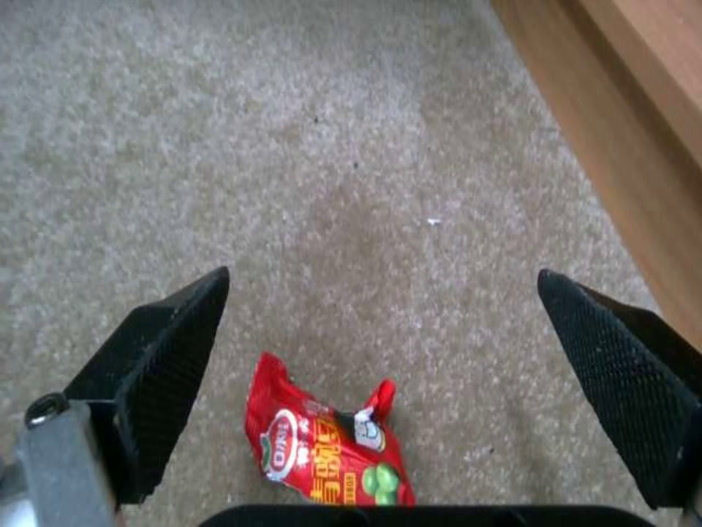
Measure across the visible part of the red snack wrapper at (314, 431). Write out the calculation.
True size ≈ 6.3 cm
Endpoints: (246, 417), (401, 451)
Size in pixels = √((401 - 246)² + (451 - 417)²) = 159 px
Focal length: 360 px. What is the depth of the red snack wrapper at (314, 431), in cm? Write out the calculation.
Depth = focal length · true size / size in pixels = 360 · 6.3 / 159 = 14.3 cm
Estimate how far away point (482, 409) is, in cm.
17.1
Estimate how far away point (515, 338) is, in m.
0.189
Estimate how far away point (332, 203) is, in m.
0.208
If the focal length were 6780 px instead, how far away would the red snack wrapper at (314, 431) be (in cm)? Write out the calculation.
Depth = focal length · true size / size in pixels = 6780 · 6.3 / 159 = 268.6 cm
